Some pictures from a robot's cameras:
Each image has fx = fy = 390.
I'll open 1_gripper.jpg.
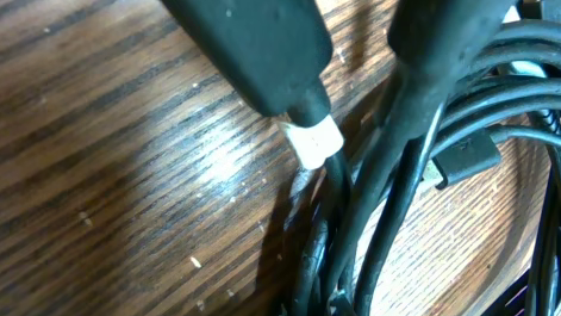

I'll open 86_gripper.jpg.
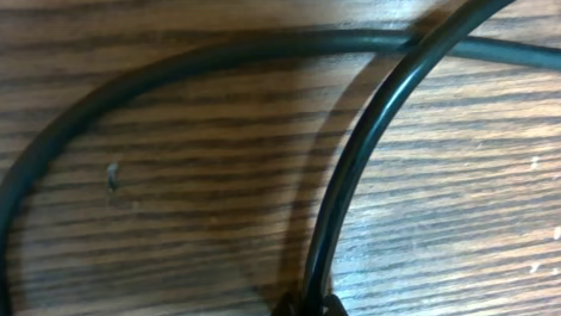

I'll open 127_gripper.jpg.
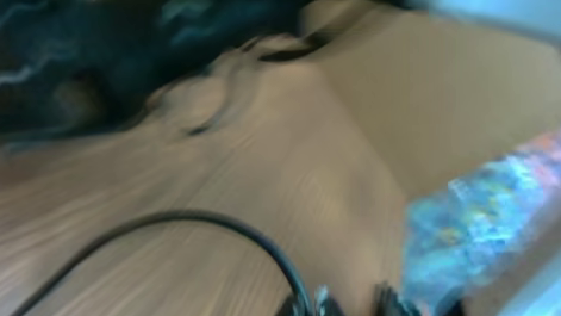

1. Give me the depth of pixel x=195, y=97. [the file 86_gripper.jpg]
approx. 7.6 centimetres
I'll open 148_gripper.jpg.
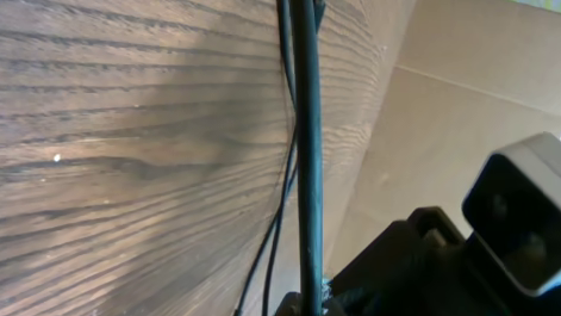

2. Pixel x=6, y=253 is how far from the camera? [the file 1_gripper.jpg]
approx. 6.7 centimetres
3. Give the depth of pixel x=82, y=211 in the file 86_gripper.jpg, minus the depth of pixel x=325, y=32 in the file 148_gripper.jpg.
-20.6 centimetres
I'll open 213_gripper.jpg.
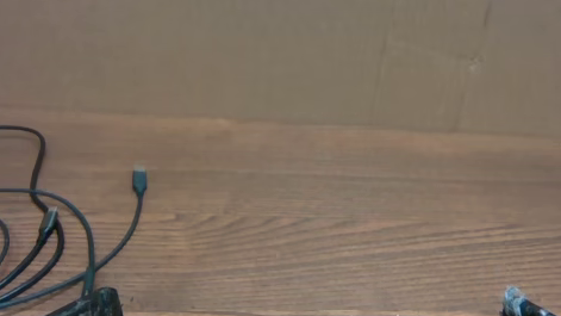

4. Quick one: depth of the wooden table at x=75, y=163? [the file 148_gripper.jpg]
approx. 10.8 centimetres
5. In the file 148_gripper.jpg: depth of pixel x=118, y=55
approx. 11.0 centimetres
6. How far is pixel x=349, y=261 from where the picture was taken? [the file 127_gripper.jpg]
approx. 54.9 centimetres
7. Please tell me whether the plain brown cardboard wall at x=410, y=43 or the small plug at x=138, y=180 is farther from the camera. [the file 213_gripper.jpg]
the plain brown cardboard wall
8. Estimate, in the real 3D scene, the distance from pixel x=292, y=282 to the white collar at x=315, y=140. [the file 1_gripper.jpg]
approx. 4.4 centimetres
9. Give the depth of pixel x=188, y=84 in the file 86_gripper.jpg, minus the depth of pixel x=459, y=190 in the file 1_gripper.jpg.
-3.9 centimetres
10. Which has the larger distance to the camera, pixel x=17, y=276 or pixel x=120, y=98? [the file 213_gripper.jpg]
pixel x=120, y=98
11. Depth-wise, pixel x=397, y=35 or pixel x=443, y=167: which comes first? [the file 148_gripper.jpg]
pixel x=397, y=35
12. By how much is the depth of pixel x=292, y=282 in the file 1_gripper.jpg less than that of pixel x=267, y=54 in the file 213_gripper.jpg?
47.3 centimetres
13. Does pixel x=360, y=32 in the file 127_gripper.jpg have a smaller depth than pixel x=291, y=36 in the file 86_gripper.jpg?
no
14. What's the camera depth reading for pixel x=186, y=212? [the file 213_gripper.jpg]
approx. 39.8 centimetres
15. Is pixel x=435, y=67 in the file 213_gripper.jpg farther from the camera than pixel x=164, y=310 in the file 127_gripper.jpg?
yes
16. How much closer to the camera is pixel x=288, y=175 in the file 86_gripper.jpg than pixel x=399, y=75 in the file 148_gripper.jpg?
87.8 centimetres
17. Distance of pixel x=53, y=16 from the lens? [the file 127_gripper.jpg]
approx. 17.2 centimetres
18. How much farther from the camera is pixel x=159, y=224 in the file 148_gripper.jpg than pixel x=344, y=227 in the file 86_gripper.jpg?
7.1 centimetres
